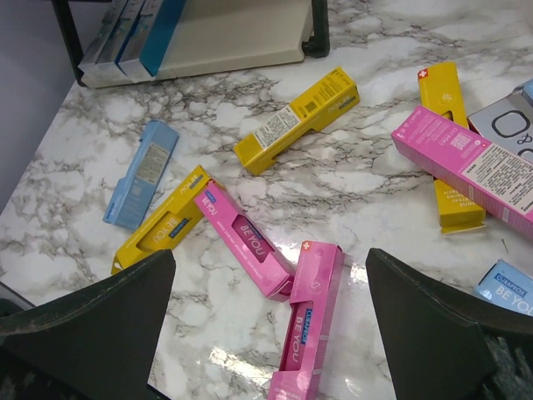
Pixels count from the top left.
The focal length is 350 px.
Along the gripper's pointing direction, how far is the fingertip plane from the yellow carton at (333,95), in mm?
About 267 mm along the axis.
In the left-right direction, how far is the pink carton at (518,192) from the fingers, in mm?
177 mm right to line up with the pink carton at (518,192).
How far away from the fingertips is the light blue carton at (135,190), in mm?
The light blue carton at (135,190) is 385 mm away.
Lateral offset, tool tip to the yellow carton at (333,95), in mm?
66 mm right or so.
How much more forward travel do the fingers need to be level with the pink carton at (518,192), in mm?
86 mm more.
